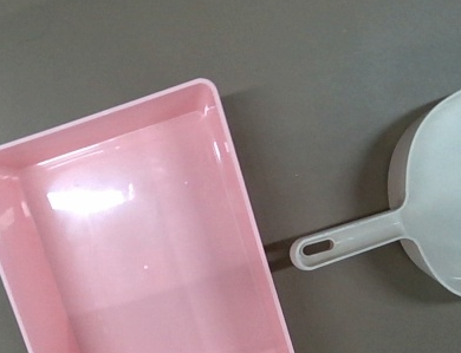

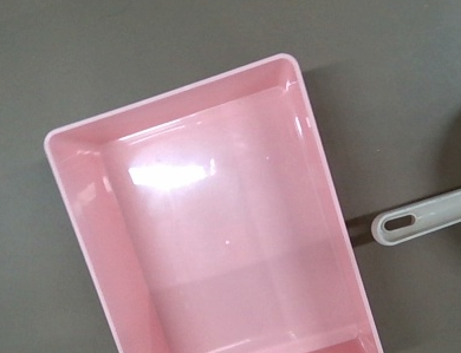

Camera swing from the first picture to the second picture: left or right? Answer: left
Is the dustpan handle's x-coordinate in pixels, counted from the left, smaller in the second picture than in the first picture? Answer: no
